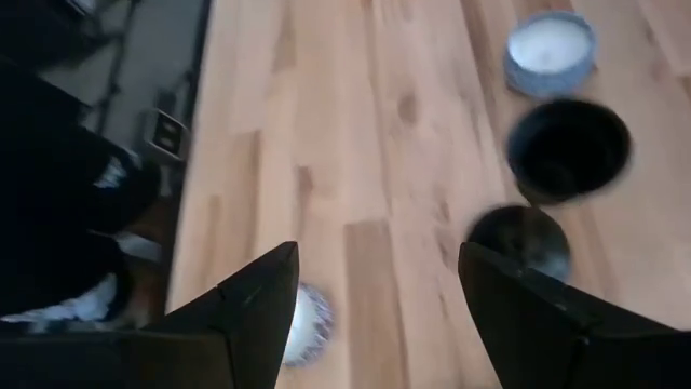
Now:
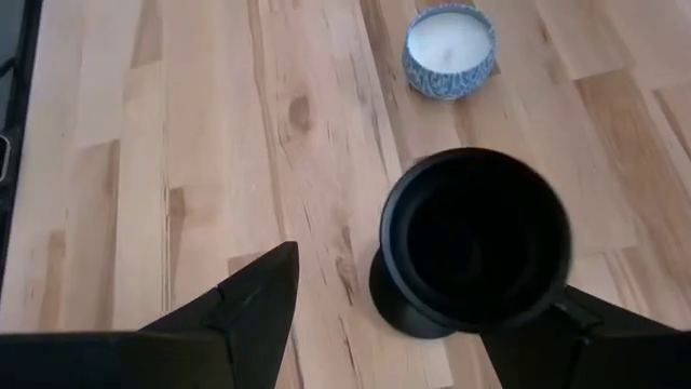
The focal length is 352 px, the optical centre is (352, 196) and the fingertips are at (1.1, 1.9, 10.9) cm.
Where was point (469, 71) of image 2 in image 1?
[565, 70]
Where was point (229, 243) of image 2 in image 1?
[345, 213]
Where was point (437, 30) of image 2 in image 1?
[537, 35]
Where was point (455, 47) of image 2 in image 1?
[553, 49]
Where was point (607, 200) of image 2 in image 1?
out of view
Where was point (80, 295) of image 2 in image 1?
[231, 249]
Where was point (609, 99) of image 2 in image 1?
out of view
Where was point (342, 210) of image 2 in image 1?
[442, 188]
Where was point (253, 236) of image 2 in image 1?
[365, 207]
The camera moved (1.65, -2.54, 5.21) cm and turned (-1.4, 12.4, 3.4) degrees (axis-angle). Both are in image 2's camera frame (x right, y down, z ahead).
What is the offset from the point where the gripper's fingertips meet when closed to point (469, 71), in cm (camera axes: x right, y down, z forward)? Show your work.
In image 1: (565, 70)
Lens distortion: small
Corrected for the turn = (565, 70) rotated by (1.4, -12.4, -3.4) degrees = (466, 63)
Parallax in y = 63 - 71 = -8 px, too small to triangulate
Estimated depth ~ 22.7 cm
Right of the camera = (x - centre x) * depth / focal length = (469 - 352) * 22.7 / 352 = 7.5 cm
Down from the camera = (y - centre y) * depth / focal length = (71 - 196) * 22.7 / 352 = -8.1 cm
Offset = (right, down, depth) - fingertips = (7.5, -8.1, 22.7) - (1.1, 1.9, 10.9) = (6.4, -10.0, 11.8) cm
Between the fingers? no
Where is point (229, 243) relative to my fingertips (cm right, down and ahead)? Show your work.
In image 1: (345, 213)
Lens distortion: small
Corrected for the turn = (345, 213) rotated by (1.4, -12.4, -3.4) degrees = (268, 207)
Parallax in x = 268 - 229 = 39 px
Pixels from centre = 268 - 352 = -84 px
Depth = (focal length * move right - pixels from centre * move ahead) / parallax = (352 * 1.65 - (-84) * 5.21) / 39 = (580.8 - (-437.64)) / 39 = 1018.44 / 39 = 26.1 cm
Right of the camera = (x - centre x) * depth / focal length = (229 - 352) * 26.1 / 352 = -9.1 cm
Down from the camera = (y - centre y) * depth / focal length = (243 - 196) * 26.1 / 352 = 3.5 cm
Offset = (right, down, depth) - fingertips = (-9.1, 3.5, 26.1) - (1.1, 1.9, 10.9) = (-10.2, 1.6, 15.2) cm
Between the fingers? no
